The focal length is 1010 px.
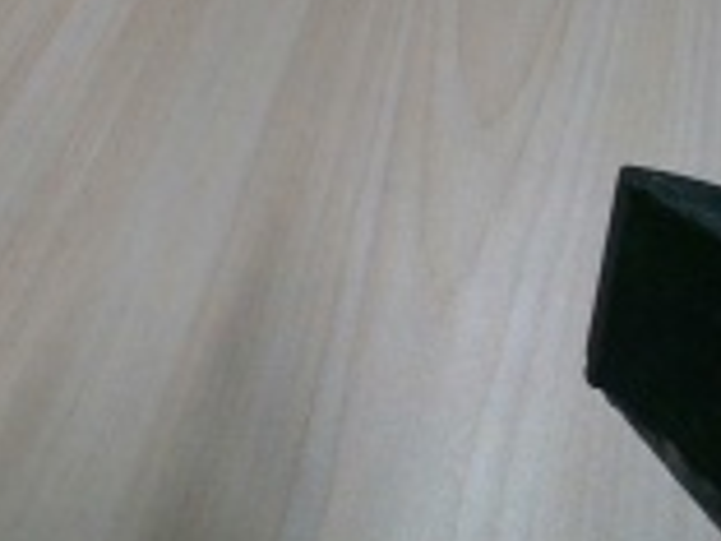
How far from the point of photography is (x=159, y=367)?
0.151m

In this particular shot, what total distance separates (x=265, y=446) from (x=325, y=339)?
0.021 m

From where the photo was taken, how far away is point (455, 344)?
0.171 metres

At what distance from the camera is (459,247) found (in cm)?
18.0

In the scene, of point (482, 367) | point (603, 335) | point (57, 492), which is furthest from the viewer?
point (482, 367)

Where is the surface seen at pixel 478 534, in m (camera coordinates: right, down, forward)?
(0.016, 0.038, 0.157)

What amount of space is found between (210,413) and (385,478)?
0.027 m

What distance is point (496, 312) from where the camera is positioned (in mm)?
176

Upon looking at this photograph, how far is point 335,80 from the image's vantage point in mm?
188

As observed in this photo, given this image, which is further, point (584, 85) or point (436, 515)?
point (584, 85)

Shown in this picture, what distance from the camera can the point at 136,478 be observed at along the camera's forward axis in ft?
0.468

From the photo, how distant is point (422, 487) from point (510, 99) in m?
0.079

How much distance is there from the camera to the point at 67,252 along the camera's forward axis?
0.507 ft

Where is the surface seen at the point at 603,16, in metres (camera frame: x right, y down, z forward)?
(0.049, -0.053, 0.219)

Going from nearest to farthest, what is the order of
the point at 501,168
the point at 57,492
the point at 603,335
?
the point at 603,335 → the point at 57,492 → the point at 501,168

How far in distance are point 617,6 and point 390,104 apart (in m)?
0.062

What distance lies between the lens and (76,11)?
176 mm

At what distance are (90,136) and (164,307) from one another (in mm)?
34

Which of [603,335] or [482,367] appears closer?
[603,335]

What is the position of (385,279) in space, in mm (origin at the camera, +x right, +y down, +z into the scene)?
(3, 1, 172)

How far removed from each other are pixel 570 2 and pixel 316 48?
2.35 inches

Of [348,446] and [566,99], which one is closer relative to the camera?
[348,446]

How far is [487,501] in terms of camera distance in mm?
160
